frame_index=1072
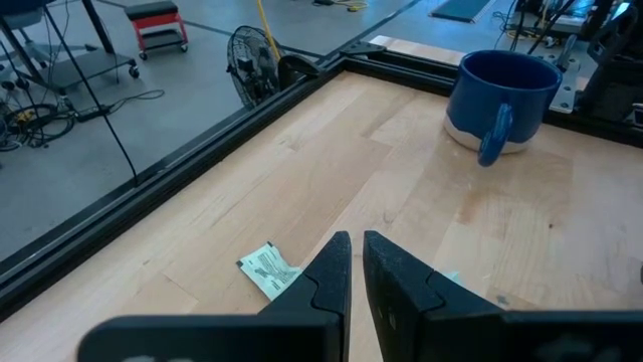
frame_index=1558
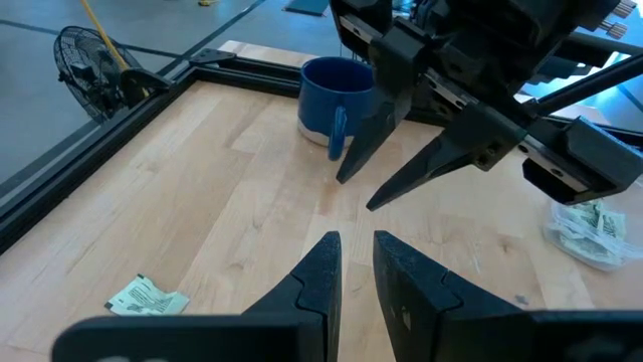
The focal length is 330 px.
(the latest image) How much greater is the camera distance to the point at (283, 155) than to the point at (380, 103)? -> Around 0.8 ft, I think.
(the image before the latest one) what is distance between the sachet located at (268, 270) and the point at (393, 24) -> I get 11.7 ft.
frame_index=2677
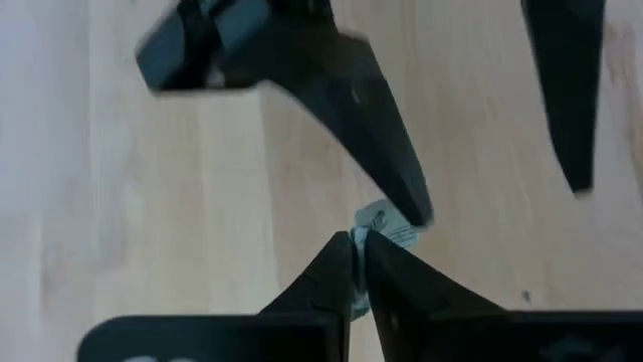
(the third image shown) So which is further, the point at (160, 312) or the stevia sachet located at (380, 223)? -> The point at (160, 312) is farther.
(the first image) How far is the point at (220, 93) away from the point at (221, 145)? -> About 6.9 ft apart.
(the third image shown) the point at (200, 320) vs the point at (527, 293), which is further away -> The more distant is the point at (527, 293).
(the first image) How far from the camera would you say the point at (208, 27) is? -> That's 10.7 ft.
